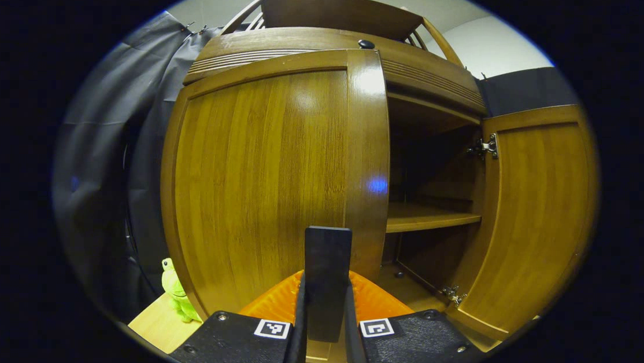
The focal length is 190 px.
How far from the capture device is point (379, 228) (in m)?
0.124

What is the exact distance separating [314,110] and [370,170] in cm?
6.7

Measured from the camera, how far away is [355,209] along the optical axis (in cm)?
12.9

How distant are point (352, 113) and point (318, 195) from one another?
0.074m

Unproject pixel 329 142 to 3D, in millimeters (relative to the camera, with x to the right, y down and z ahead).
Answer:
(6, -32, 133)

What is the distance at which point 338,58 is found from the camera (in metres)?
0.127

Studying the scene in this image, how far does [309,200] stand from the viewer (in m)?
0.137

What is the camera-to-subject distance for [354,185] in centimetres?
12.9

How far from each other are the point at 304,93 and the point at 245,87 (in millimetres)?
57

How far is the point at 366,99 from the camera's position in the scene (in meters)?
0.126

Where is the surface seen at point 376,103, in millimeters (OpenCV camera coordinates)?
(41, -67, 124)

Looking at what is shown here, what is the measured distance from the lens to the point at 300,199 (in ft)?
0.451

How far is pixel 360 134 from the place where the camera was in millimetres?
128

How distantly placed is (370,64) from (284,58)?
0.077m

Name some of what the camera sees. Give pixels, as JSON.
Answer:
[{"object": "small green toy", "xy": [177, 290]}]
